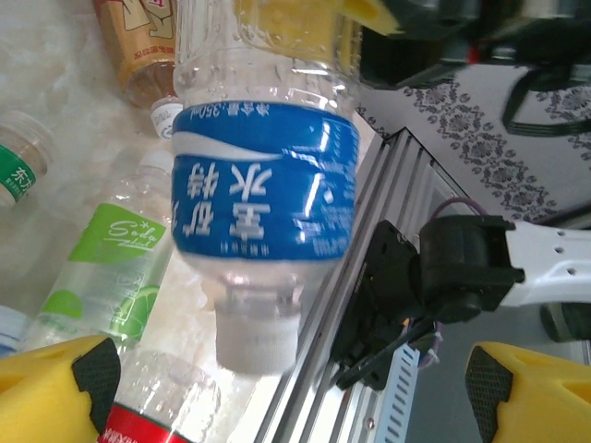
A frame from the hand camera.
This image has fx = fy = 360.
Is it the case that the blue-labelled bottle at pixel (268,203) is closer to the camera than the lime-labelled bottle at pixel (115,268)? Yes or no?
Yes.
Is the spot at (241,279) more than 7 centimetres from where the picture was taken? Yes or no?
Yes.
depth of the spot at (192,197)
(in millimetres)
108 millimetres.
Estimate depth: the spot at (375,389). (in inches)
14.2 inches.
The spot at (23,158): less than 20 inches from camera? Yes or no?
Yes.
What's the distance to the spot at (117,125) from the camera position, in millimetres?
308 millimetres.
